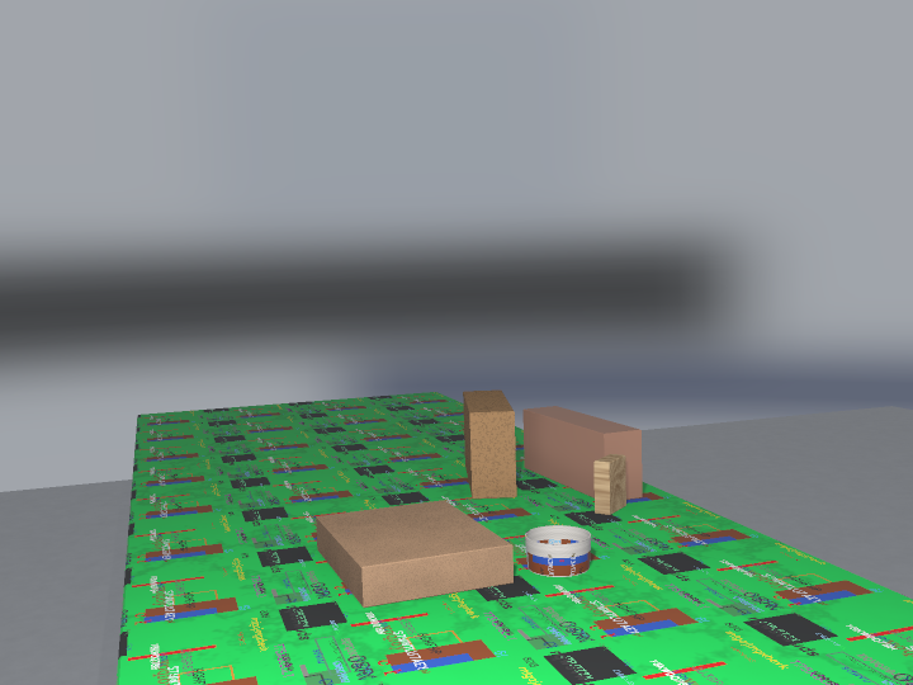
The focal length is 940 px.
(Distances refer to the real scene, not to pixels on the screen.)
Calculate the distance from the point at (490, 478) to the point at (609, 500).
~5.5 inches
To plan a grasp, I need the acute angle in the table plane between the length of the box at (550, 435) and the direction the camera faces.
~22 degrees
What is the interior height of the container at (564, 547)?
~0.8 inches
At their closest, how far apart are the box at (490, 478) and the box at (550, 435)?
~0.9 inches
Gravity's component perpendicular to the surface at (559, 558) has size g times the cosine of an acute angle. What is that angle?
~87 degrees
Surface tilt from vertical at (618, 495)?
~0 degrees
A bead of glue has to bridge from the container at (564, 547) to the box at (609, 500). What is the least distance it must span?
~5.3 inches
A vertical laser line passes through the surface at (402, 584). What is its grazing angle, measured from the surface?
~0 degrees
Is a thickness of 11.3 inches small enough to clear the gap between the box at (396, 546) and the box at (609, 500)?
No
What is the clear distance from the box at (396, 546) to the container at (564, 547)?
~0.9 inches
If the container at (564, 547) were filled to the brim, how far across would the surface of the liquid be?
~2.1 inches
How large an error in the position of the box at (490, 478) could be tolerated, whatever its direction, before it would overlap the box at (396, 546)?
~4.8 inches
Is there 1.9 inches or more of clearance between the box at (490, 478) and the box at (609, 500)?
Yes
